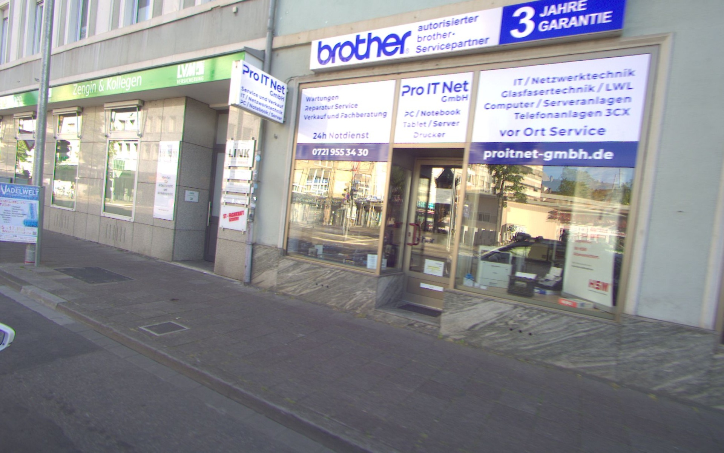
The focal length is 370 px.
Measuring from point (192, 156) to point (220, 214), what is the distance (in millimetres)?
1266

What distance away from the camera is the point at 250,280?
6.36 meters

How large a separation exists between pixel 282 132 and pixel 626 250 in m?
5.02

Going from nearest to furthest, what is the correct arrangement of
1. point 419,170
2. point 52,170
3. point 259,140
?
point 419,170 → point 259,140 → point 52,170

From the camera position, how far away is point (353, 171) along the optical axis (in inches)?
315

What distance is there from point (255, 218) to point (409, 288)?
113 inches

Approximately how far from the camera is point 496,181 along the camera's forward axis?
39.9 ft

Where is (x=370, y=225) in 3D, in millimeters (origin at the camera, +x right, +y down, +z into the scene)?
(162, -253, 8534)

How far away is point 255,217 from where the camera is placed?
21.1 feet

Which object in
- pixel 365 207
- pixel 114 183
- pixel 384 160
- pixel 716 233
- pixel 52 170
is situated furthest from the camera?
pixel 52 170

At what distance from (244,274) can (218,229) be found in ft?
6.34

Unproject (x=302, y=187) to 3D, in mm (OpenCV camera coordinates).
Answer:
(-1041, -798, 6334)

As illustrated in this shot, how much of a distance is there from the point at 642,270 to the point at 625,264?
0.57ft

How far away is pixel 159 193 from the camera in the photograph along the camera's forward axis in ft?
25.6

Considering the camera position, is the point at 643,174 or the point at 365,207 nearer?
the point at 643,174

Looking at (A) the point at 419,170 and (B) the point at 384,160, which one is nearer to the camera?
(B) the point at 384,160

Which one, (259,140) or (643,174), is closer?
(643,174)

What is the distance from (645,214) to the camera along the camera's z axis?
12.2ft

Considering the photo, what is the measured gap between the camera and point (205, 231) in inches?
322

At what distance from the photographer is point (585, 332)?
388 cm

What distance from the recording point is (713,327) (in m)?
3.43

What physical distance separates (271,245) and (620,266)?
494 cm

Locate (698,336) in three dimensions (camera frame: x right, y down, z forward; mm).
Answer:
(3093, 885, 3440)
